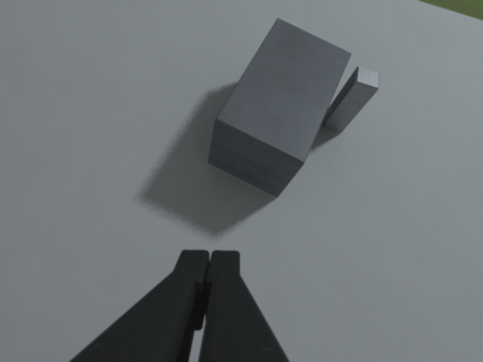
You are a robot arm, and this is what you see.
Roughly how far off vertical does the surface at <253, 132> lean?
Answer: Around 89°.
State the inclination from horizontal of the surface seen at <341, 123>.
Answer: Around 90°.
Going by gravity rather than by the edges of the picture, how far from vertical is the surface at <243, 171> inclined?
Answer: Around 0°.
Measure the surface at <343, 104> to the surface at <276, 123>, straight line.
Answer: Around 7 centimetres.
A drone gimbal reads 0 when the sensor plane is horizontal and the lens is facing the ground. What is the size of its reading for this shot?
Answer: Around 25°.
